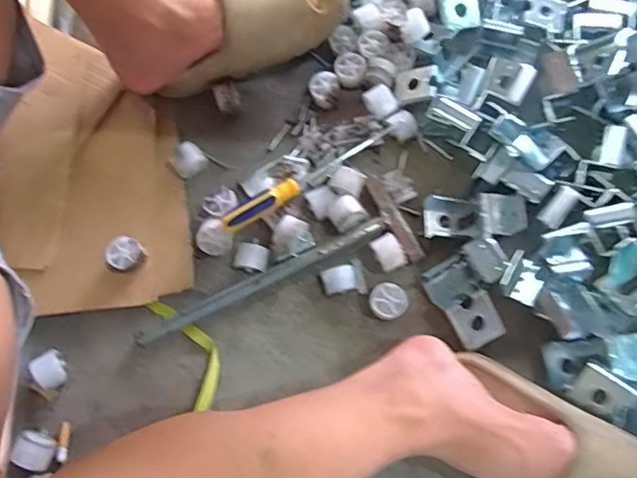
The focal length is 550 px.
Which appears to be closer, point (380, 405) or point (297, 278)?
point (380, 405)

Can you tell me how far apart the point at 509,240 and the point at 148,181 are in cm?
39.8

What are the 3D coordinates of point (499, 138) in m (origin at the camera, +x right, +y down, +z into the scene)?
(0.192, -0.106, 0.572)

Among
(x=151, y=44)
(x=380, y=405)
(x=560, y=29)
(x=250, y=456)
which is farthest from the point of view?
(x=560, y=29)

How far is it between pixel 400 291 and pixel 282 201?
156 millimetres

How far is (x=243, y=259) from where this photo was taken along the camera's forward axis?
58.9 centimetres

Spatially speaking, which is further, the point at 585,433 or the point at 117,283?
the point at 117,283

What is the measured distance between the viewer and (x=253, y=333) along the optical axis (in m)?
0.582

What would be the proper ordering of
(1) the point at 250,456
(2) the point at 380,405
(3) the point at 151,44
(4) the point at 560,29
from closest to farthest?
1. (1) the point at 250,456
2. (2) the point at 380,405
3. (3) the point at 151,44
4. (4) the point at 560,29

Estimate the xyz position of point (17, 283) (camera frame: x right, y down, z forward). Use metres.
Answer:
(-0.268, 0.040, 0.505)

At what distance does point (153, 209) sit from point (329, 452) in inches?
13.87

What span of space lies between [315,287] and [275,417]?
21.1cm

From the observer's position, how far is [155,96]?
2.215ft

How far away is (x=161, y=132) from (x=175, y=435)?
1.282ft

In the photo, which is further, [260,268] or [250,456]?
[260,268]

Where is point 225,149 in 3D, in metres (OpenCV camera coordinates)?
(-0.107, -0.104, 0.647)

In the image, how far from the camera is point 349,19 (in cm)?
66.5

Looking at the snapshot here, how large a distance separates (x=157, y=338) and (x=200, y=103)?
28.5 cm

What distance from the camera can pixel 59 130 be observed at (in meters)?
0.635

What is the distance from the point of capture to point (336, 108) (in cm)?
65.1

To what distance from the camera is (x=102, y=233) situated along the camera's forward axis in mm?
602

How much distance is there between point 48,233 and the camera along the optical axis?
23.44 inches

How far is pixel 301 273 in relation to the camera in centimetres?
59.5
